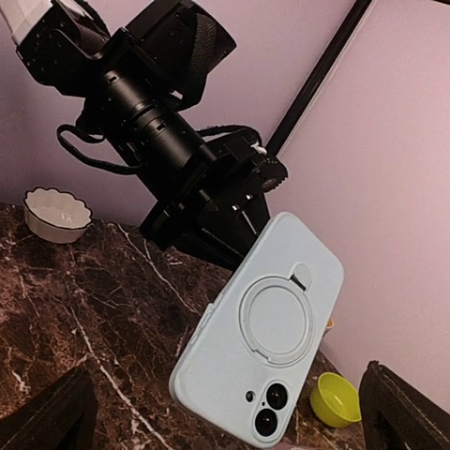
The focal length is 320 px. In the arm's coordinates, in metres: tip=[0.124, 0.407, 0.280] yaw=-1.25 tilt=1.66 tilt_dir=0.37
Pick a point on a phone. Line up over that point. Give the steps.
Phone: pixel (243, 366)
Spot straight below the gripper: below the picture
Error right in the picture ≈ 0.032 m
Error up in the picture ≈ 0.058 m
Picture right, in the arm's axes = (cos(yaw), sin(yaw)) = (cos(-1.25), sin(-1.25)) = (0.315, -0.949)
Picture up, in the arm's axes = (-sin(yaw), cos(yaw)) = (0.949, 0.315)
Move = error right × picture right + error up × picture up = 0.032 × (0.315, -0.949) + 0.058 × (0.949, 0.315) = (0.065, -0.012) m
Goal = tip + move = (0.124, 0.407) + (0.065, -0.012) = (0.189, 0.395) m
Length of the move = √(0.065² + (-0.012)²) = 0.066 m
Lined up before the move (within 0.02 m)? 0.066 ≥ 0.02, so no
